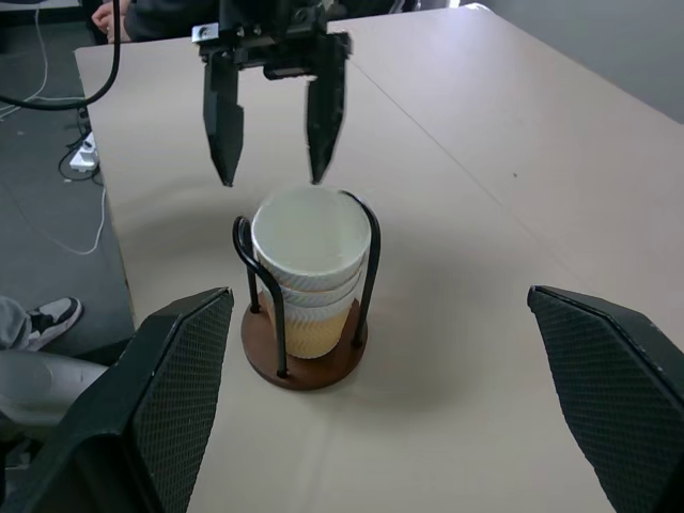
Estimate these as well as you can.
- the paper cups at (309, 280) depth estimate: 23.8 cm.
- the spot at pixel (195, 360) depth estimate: 7.8 cm.
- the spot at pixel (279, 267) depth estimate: 23.4 cm.
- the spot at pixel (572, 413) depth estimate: 8.5 cm.
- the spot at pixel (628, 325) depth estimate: 7.4 cm.
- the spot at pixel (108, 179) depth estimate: 45.2 cm.
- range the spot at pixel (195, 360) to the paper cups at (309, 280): 16.0 cm.
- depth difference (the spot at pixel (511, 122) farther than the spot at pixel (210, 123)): 35.9 cm.
